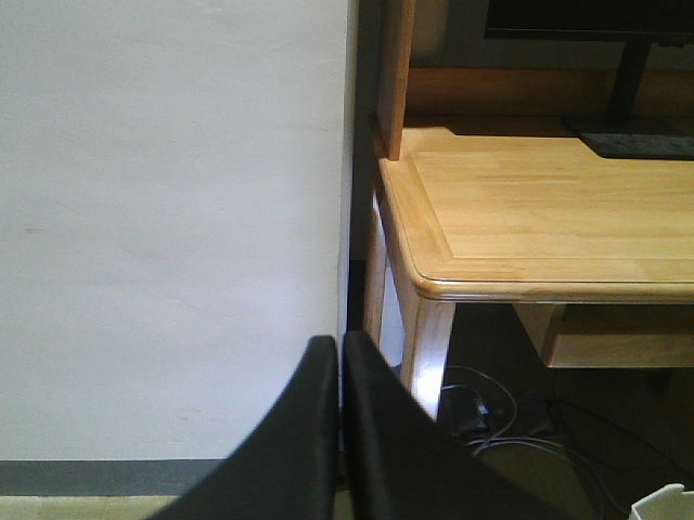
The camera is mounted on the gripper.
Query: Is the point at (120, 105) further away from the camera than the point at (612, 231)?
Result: Yes.
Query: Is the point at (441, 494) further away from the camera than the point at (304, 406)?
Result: No.
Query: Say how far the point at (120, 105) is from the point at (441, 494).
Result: About 0.714 m.
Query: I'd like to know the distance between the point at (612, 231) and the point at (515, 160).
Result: About 0.202 m.
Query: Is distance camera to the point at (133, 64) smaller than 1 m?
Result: Yes.
